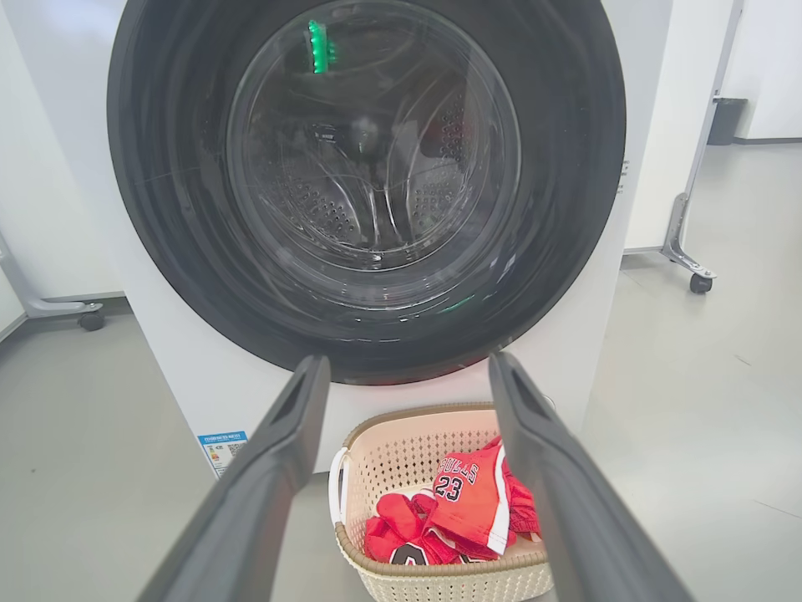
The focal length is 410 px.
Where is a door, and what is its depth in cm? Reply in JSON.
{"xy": [368, 334], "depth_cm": 46.8}
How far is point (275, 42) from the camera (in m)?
0.351
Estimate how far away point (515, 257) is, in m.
0.440
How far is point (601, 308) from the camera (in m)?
0.522
